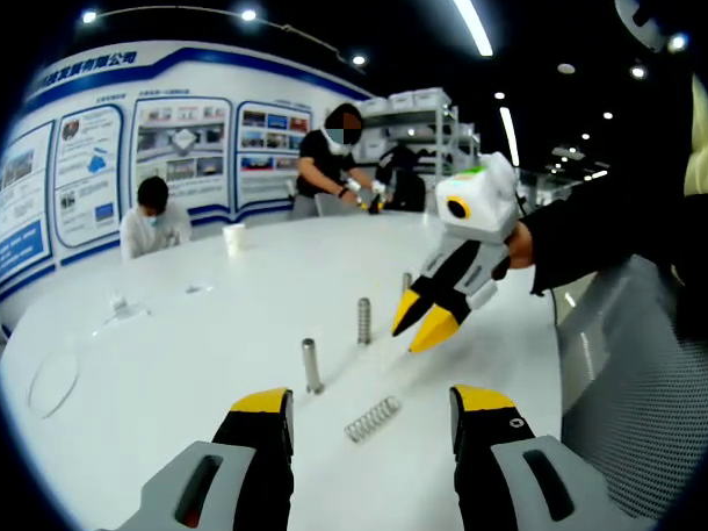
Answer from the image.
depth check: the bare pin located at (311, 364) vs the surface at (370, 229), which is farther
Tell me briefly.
The surface at (370, 229) is further away.
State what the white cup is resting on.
The white cup is on the white table.
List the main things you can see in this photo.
There is a white table with metal pins, springs and a white cup, along with grippers, two people, wall posters and shelves with boxes.
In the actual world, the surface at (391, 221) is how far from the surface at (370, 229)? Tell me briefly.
Around 28.9 centimeters, point to point.
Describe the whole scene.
A large white table in an indoor workspace holds small metal pins and springs, with yellow-tipped gripper fingers at the bottom edge and another hand-held gripper reaching in from the right. Two people are at the far side of the table, one in white and one in a dark top. Behind them are a wall of posters with Chinese text and shelves stacked with boxes.
